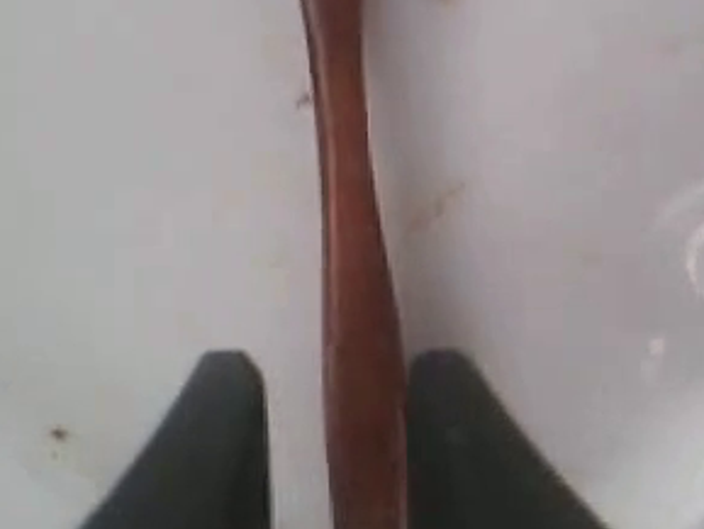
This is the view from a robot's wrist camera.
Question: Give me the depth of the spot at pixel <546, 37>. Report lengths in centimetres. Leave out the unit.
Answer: 18.8

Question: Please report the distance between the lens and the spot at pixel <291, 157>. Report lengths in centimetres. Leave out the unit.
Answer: 19.1

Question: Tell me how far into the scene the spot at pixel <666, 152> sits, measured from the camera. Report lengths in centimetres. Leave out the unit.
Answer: 19.6

